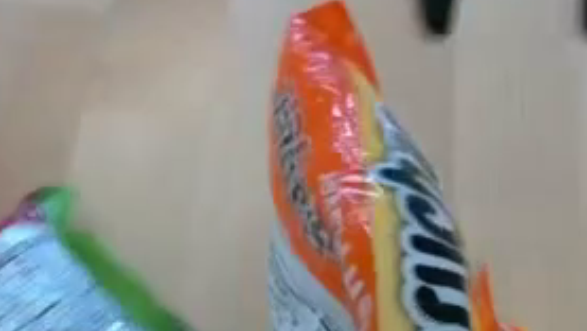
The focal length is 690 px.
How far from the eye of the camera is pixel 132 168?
25.5 cm

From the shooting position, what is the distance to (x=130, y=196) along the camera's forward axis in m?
0.25

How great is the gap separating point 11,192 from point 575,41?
0.747 feet

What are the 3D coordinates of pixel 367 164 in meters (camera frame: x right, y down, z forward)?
(0.011, 0.000, 0.102)

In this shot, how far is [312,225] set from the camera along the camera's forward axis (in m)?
0.11

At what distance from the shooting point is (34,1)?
0.973ft

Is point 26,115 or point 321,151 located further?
point 26,115

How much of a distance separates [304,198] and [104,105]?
176mm

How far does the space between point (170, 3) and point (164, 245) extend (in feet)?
0.36

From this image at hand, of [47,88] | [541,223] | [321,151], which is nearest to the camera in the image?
[321,151]

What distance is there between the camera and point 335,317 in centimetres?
10.1

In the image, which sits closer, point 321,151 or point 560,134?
point 321,151

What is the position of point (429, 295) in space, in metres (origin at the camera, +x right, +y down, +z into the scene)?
(0.017, 0.017, 0.085)

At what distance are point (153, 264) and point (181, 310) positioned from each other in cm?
2.0

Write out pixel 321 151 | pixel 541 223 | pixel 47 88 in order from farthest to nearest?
1. pixel 47 88
2. pixel 541 223
3. pixel 321 151

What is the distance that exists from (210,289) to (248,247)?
20mm

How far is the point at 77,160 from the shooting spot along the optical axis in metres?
0.26

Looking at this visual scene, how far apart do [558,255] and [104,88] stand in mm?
180

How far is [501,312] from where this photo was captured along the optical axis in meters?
0.23

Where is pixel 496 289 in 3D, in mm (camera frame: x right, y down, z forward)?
(70, 43, 229)

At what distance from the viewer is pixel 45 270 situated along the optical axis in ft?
0.66

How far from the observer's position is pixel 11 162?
25.7 cm
